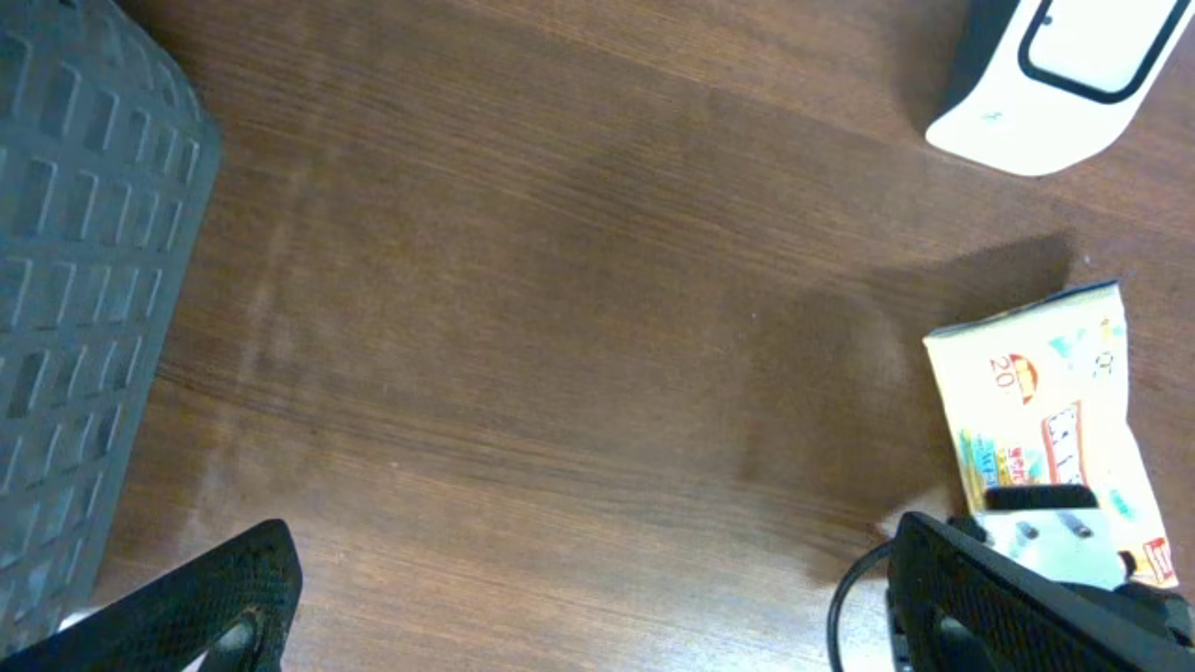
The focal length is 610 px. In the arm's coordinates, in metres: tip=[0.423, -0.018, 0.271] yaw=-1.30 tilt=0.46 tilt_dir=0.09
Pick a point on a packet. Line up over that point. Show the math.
Packet: pixel (1031, 364)
Going straight down, the gripper lands at: (556, 388)
Offset right in the image ≈ 0.269 m
Offset up in the image ≈ 0.019 m
Image right, in the arm's axes = (cos(yaw), sin(yaw)) = (cos(-1.30), sin(-1.30)) = (0.267, -0.964)
Image up, in the arm's axes = (-sin(yaw), cos(yaw)) = (0.964, 0.267)
Move = offset right × image right + offset up × image up = 0.269 × (0.267, -0.964) + 0.019 × (0.964, 0.267) = (0.090, -0.254) m
Goal = tip + move = (0.423, -0.018) + (0.090, -0.254) = (0.513, -0.272) m
Length of the move = √(0.090² + (-0.254)²) = 0.269 m
Lined up to begin with (within 0.02 m)? 0.269 ≥ 0.02, so no
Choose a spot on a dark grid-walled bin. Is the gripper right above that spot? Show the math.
Dark grid-walled bin: pixel (109, 140)
Going straight down, the gripper lands at: (556, 388)
Offset right in the image ≈ -0.183 m
Offset up in the image ≈ 0.110 m
Image right, in the arm's axes = (cos(yaw), sin(yaw)) = (cos(-1.30), sin(-1.30)) = (0.267, -0.964)
Image up, in the arm's axes = (-sin(yaw), cos(yaw)) = (0.964, 0.267)
Move = offset right × image right + offset up × image up = -0.183 × (0.267, -0.964) + 0.110 × (0.964, 0.267) = (0.057, 0.206) m
Goal = tip + move = (0.423, -0.018) + (0.057, 0.206) = (0.480, 0.188) m
Length of the move = √(0.057² + 0.206²) = 0.214 m
Lined up (within 0.02 m)? 0.214 ≥ 0.02, so no
